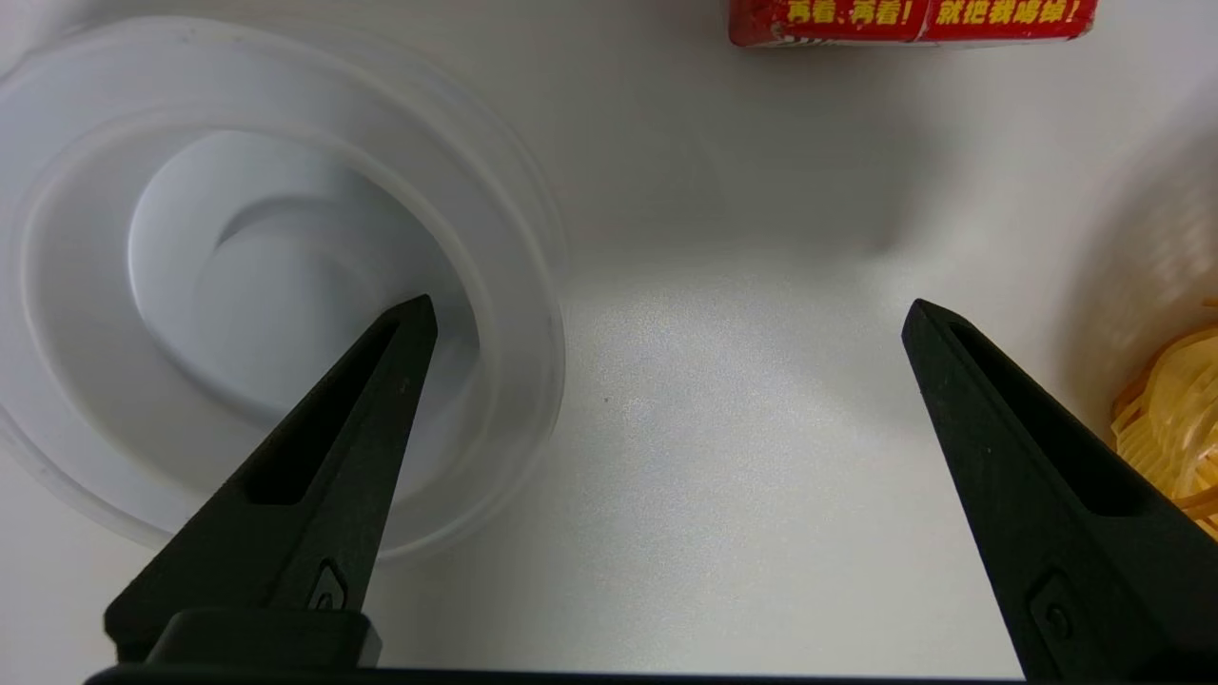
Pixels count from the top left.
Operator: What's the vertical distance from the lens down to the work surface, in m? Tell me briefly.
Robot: It's 0.138 m up.
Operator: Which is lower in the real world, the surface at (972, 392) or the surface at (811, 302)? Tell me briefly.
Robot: The surface at (811, 302) is lower.
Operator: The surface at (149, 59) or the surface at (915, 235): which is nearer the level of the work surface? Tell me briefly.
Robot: It's the surface at (915, 235).
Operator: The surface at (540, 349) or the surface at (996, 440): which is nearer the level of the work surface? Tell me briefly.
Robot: The surface at (540, 349) is lower.
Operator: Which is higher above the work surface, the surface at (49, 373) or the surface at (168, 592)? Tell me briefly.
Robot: The surface at (168, 592) is higher.
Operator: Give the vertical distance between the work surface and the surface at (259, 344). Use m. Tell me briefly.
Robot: Its height is 0.016 m.
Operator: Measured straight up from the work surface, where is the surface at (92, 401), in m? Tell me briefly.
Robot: It's 0.021 m up.
